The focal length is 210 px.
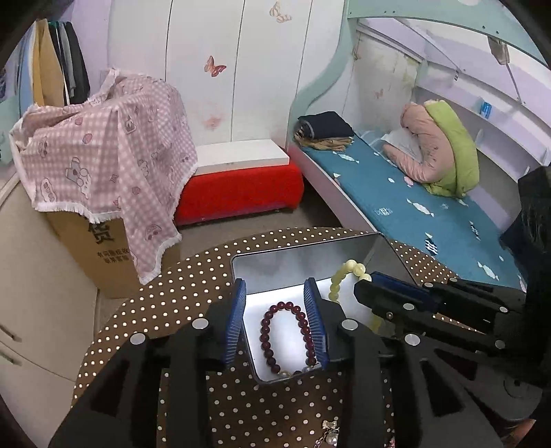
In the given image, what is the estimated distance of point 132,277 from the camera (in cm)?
76.3

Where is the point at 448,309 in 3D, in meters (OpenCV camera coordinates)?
(0.125, 0.057, 0.110)

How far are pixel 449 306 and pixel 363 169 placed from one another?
3.677 ft

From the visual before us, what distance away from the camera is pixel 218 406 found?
12.5 cm

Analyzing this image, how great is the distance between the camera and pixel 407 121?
1105 millimetres

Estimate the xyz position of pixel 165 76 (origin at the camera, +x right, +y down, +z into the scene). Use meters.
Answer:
(-0.609, -0.851, 0.825)

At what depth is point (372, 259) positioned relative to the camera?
8.08 inches

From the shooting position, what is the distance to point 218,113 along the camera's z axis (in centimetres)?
111.6

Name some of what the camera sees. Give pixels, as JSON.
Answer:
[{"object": "dark red bracelet", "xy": [288, 336]}]

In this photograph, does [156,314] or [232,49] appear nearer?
[156,314]

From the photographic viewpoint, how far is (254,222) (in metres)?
1.31

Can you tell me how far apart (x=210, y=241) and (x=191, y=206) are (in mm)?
225

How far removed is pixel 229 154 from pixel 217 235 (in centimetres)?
46.5

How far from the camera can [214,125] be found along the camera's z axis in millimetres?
1157

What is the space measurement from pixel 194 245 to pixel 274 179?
58.2 cm

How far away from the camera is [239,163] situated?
1.07 metres

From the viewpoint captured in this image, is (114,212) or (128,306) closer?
(128,306)

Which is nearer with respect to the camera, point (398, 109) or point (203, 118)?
point (203, 118)
